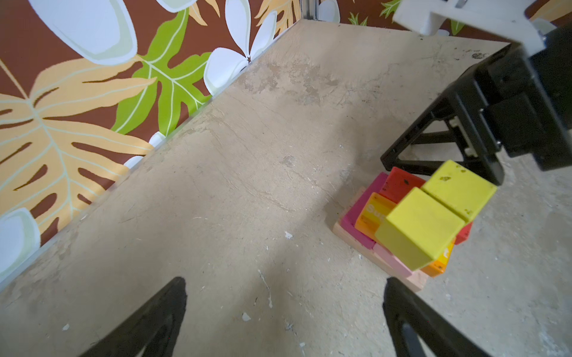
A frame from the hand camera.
### Using clock directions with 12 straight ahead, is the red block at (402, 181) nearer 9 o'clock or 3 o'clock for someone behind the camera facing the same way?
3 o'clock

### Would you need to subtract from the orange block at (378, 207)'s x-coordinate to reach the centre's x?
yes

### If I draw an arrow from the gripper to the orange block at (378, 207), does it point left or right?
right

